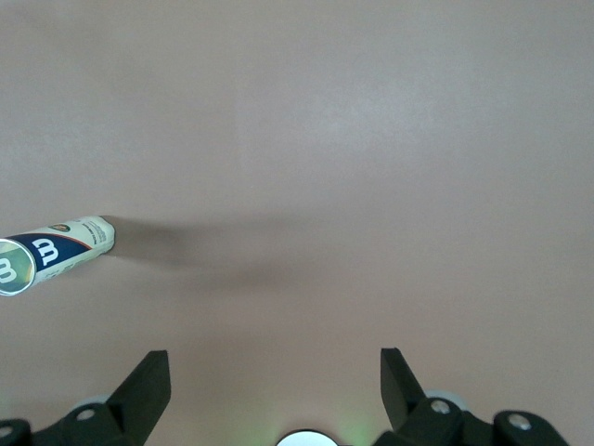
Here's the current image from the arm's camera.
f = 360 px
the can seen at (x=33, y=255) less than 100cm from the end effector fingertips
Yes

